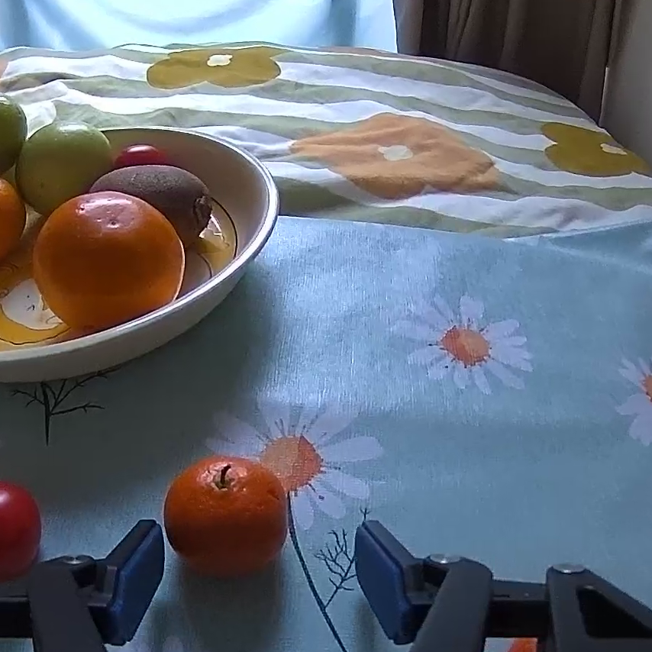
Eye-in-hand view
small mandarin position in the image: (224, 517)
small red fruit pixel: (138, 156)
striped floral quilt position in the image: (324, 97)
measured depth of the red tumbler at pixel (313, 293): no red tumbler visible
